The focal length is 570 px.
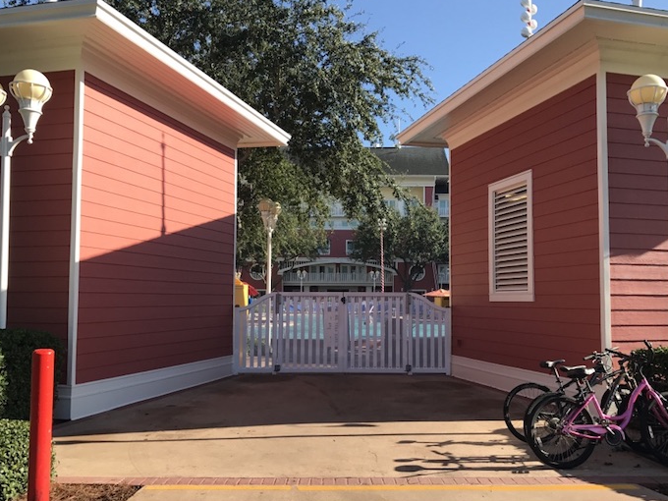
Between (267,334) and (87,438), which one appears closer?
(87,438)

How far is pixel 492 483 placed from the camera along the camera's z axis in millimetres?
4466

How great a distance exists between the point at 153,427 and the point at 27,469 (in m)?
2.57

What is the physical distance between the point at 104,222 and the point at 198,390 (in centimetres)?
301

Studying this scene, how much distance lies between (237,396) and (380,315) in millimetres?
3326

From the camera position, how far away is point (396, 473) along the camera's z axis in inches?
186

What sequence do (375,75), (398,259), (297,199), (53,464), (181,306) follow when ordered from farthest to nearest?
(398,259) > (297,199) > (375,75) > (181,306) > (53,464)

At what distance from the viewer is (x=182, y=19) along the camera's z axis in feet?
43.2

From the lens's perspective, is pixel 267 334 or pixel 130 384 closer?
pixel 130 384

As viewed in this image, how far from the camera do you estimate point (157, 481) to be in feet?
14.8

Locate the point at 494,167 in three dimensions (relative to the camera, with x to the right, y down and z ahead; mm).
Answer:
(2555, -1318, 9107)

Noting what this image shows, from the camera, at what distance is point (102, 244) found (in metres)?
7.28

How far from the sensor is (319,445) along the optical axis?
18.4 ft

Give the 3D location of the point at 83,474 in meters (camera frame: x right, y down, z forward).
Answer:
(-2.03, 1.83, 4.67)

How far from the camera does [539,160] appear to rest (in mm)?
7914

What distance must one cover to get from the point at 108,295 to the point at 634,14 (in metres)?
6.99

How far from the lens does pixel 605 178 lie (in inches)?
261

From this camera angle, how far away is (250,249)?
2802cm

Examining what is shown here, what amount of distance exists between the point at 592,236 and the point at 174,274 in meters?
5.95

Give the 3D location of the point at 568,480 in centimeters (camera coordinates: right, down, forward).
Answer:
(188, 185, 452)

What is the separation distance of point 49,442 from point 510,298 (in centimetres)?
653

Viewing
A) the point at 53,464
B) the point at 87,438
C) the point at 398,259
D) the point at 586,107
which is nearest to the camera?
the point at 53,464

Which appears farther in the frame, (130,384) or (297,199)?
(297,199)
